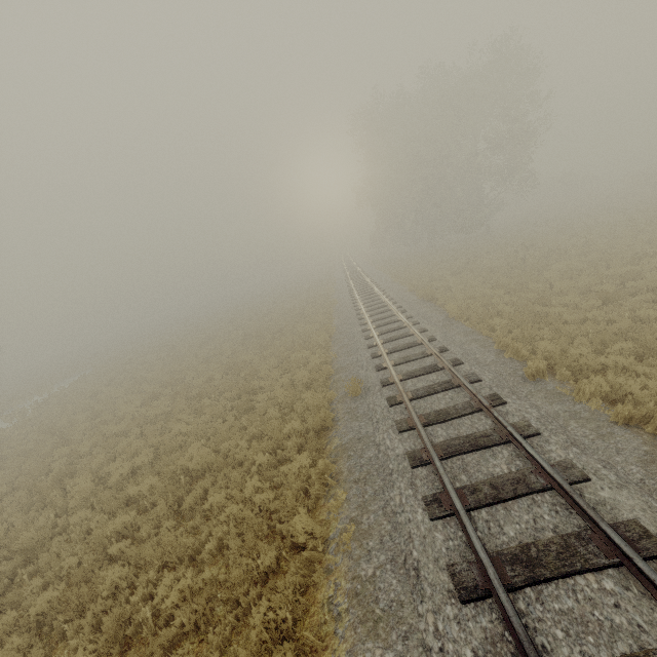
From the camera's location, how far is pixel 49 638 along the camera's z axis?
6.15 meters

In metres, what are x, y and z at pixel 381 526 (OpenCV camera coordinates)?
(0.90, 3.35, 5.56)

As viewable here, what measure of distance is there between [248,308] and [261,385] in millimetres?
27960

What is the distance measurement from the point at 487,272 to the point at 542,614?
1936 cm

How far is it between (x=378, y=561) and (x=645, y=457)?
4.56 metres

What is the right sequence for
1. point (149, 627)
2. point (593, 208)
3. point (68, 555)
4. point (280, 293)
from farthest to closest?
point (280, 293) → point (593, 208) → point (68, 555) → point (149, 627)

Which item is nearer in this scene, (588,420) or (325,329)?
(588,420)

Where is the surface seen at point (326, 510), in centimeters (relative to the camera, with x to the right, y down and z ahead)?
(-3, 370, 667)

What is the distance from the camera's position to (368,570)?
4.91 metres

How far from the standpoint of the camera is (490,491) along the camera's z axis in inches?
209

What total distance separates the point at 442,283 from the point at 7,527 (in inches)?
863

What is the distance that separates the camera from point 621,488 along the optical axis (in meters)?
4.76

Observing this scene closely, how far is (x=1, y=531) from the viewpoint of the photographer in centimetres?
934

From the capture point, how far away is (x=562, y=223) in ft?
96.4

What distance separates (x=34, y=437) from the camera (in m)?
17.1

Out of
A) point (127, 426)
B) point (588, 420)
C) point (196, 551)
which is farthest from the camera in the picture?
point (127, 426)

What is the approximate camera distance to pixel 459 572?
4.30m

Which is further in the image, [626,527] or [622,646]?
[626,527]

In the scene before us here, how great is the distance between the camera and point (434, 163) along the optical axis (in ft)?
107

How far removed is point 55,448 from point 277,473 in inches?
534

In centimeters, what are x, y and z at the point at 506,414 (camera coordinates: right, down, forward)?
(381, 183, 702)
